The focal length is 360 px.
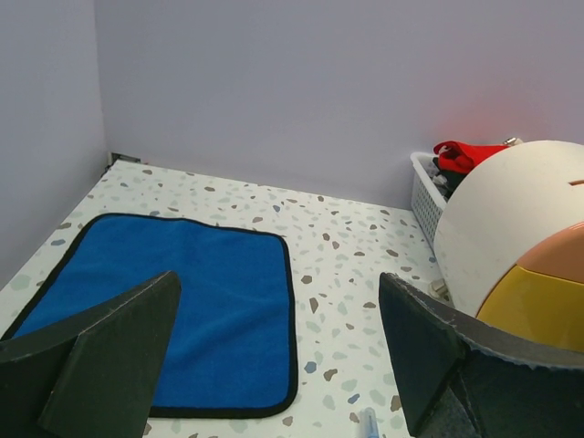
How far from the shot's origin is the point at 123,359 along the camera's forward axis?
0.326 ft

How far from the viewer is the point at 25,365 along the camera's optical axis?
63mm

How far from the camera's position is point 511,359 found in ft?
0.206

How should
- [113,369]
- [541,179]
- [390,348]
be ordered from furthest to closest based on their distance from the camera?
[541,179], [390,348], [113,369]

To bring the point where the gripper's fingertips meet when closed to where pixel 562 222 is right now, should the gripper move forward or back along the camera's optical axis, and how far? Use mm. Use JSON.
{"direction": "forward", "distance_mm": 151}

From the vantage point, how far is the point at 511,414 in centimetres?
6.0

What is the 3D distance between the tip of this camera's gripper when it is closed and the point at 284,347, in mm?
269

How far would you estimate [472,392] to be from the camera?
72mm

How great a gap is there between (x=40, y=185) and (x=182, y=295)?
0.853 feet

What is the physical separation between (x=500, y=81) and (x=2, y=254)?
31.25 inches

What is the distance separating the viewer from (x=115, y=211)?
525 mm

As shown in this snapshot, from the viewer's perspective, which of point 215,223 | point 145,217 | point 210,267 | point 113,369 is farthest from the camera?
point 215,223

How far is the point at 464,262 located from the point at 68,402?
40.0 cm

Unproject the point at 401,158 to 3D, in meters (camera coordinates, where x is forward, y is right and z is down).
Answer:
(0.695, 0.202, -0.125)

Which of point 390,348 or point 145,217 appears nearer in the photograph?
point 390,348

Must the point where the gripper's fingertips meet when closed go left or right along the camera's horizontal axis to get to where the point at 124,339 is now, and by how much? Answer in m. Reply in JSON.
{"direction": "left", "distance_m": 0.041}

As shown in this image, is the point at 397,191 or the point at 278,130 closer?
the point at 278,130

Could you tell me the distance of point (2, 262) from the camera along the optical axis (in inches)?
16.38

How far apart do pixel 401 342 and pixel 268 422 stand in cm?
26.1

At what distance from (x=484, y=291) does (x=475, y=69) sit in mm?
438

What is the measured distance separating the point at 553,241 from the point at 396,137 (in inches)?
16.25

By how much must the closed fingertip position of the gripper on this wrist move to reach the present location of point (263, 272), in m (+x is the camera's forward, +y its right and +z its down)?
(0.332, -0.038, 0.043)

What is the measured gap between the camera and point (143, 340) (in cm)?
11.2

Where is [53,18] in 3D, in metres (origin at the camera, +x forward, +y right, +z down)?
(0.451, -0.313, -0.260)

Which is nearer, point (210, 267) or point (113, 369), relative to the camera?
point (113, 369)

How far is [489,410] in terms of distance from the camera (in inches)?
2.60

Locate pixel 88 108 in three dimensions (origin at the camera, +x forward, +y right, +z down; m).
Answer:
(0.578, -0.343, -0.187)
